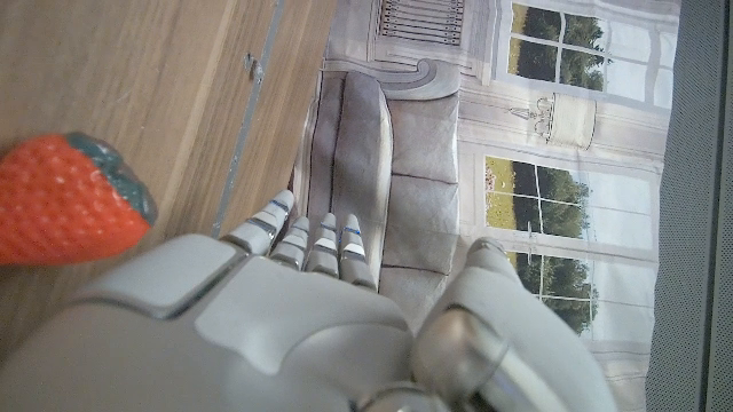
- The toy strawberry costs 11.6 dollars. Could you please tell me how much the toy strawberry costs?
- The toy strawberry costs 11.6 dollars.
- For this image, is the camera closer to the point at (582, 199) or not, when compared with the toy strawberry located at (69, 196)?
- No.
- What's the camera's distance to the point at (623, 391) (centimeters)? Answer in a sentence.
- I'd estimate 56.1 cm.
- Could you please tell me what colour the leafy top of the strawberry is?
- Dark green
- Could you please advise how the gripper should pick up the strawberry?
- Please close the fingers gently around its widest part and avoid squeezing it too hard.
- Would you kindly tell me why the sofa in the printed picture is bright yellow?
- The sofa in the printed picture is actually greyish, not bright yellow.
